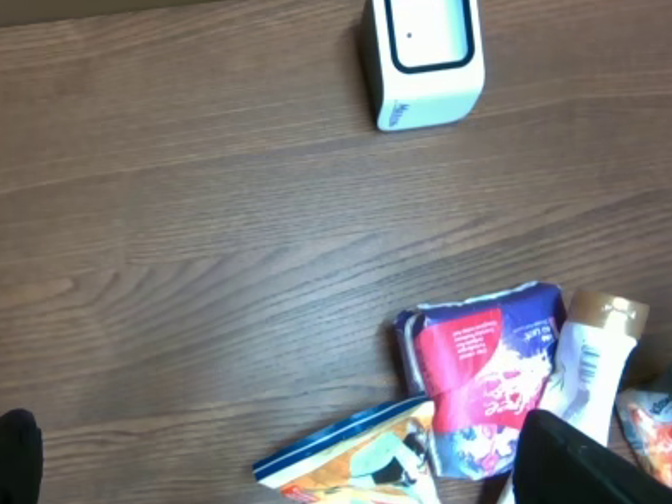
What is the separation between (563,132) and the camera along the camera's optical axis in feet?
1.838

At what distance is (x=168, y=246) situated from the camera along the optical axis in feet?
1.557

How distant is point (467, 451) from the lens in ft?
1.348

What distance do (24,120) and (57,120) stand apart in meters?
0.030

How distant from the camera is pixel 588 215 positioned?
1.783 ft

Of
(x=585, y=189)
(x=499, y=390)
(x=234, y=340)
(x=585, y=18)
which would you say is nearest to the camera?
(x=499, y=390)

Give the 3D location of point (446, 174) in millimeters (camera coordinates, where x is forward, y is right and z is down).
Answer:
(531, 100, -72)

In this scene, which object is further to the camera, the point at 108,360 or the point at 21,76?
the point at 21,76

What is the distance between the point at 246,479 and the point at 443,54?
1.269 feet

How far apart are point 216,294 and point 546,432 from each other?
1.344 feet

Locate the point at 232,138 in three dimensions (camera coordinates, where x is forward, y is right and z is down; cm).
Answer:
(50.7, -9.7, -10.6)

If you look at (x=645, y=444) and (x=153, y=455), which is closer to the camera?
(x=153, y=455)

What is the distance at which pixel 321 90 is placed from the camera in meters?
0.533

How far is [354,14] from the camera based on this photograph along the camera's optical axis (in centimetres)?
55.8

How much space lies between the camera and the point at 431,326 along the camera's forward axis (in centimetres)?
41.6

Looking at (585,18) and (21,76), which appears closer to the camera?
(21,76)

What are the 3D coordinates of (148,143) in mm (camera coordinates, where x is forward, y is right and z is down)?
(494, -173, -100)

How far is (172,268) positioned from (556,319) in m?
0.313

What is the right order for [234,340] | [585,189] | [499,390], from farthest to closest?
[585,189] → [234,340] → [499,390]

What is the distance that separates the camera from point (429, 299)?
500mm

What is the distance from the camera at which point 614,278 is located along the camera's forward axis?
53.2 cm

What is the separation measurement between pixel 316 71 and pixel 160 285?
252 millimetres

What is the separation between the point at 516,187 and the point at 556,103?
0.330ft
